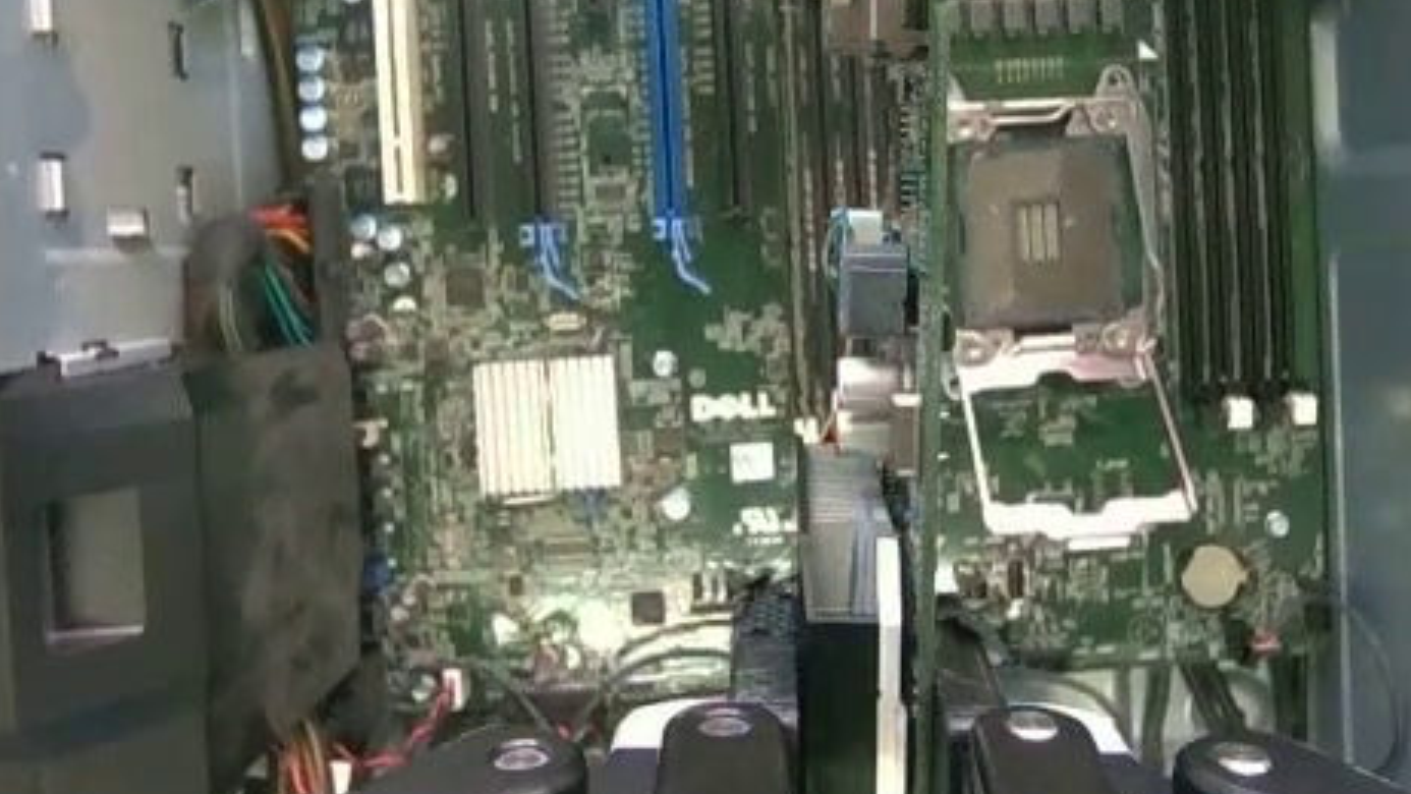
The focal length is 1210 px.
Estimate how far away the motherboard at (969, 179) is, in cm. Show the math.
Actual size ≈ 30.7 cm
Edges: (345, 210), (1309, 163)
Apparent size = √((1309 - 345)² + (210 - 163)²) = 965 px
Distance from the camera = focal length · actual size / apparent size = 1210 · 30.7 / 965 = 38.5 cm
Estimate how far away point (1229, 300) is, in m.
0.386
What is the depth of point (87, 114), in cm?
27.3
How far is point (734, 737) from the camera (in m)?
0.104
